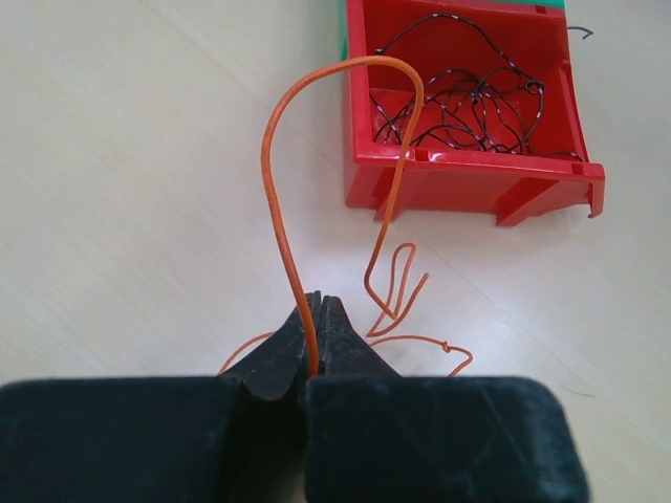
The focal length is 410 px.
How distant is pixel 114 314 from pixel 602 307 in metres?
0.319

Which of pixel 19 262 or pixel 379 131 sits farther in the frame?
pixel 379 131

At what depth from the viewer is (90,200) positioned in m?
0.253

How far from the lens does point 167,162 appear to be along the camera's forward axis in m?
0.269

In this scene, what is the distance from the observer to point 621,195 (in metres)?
0.318

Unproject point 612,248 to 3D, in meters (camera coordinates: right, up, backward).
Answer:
(0.204, 0.006, -0.302)

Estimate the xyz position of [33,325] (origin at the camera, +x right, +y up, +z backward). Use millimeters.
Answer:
(-171, -38, -228)

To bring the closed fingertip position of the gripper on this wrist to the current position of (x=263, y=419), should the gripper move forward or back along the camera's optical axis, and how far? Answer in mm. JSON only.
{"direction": "back", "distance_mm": 104}

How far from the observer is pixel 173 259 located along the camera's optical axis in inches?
9.87

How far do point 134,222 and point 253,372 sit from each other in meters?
0.211

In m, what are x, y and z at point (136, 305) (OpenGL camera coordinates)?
(-0.118, -0.028, -0.239)

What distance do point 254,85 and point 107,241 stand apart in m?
0.148

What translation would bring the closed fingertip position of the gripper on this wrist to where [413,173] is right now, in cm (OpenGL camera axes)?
(4.6, 6.1, -6.8)

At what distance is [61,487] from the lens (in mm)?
29

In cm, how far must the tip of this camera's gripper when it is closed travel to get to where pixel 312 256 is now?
11.7

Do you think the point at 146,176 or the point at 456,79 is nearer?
the point at 146,176

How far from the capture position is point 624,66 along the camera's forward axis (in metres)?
0.361

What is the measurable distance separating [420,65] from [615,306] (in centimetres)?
21.9

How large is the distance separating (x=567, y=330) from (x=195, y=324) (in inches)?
9.54

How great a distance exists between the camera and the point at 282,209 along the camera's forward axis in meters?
0.271

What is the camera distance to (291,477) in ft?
0.230

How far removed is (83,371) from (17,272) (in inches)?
2.79

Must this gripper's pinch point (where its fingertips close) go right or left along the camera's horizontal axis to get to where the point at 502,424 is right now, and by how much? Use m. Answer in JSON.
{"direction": "right", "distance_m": 0.019}

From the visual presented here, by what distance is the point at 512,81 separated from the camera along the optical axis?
0.977 ft

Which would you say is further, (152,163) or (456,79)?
(456,79)
